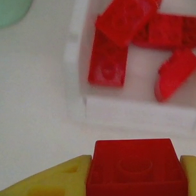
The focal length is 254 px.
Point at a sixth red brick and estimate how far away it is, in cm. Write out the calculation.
Location: (133, 180)
Endpoints: (86, 184), (187, 184)
Apparent size = 187 - 86 = 101 px
True size ~ 2.8 cm
Depth = focal length * true size / apparent size = 254 * 2.8 / 101 = 7.0 cm
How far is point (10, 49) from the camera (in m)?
0.24
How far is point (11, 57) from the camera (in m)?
0.24
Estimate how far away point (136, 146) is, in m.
0.09
